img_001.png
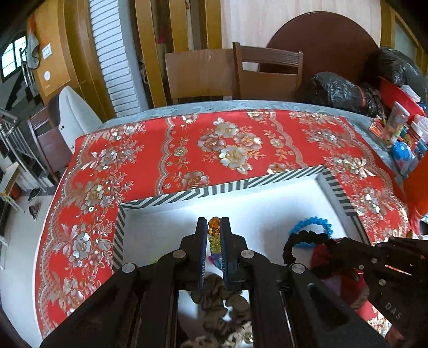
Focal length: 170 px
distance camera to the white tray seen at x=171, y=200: 21.4 centimetres.
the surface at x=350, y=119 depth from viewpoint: 42.6 centimetres.
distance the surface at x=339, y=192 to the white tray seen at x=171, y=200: 25.7 centimetres.
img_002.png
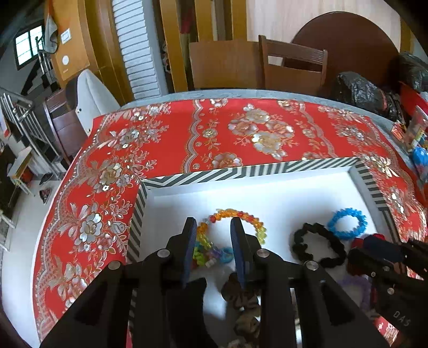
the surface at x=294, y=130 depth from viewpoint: 29.1 centimetres.
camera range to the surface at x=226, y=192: 20.5 centimetres.
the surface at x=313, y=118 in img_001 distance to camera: 39.7 centimetres.
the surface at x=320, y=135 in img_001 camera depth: 34.9 centimetres.
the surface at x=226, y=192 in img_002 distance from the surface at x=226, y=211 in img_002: 2.6 centimetres.
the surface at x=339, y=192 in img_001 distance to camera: 20.5 centimetres.
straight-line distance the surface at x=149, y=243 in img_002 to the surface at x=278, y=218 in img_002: 15.3 centimetres.
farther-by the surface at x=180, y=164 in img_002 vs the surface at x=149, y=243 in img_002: 8.2 centimetres.
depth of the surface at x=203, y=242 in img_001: 9.3 centimetres.
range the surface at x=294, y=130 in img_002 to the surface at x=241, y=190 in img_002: 18.6 centimetres.
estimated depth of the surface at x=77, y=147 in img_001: 35.5 centimetres.
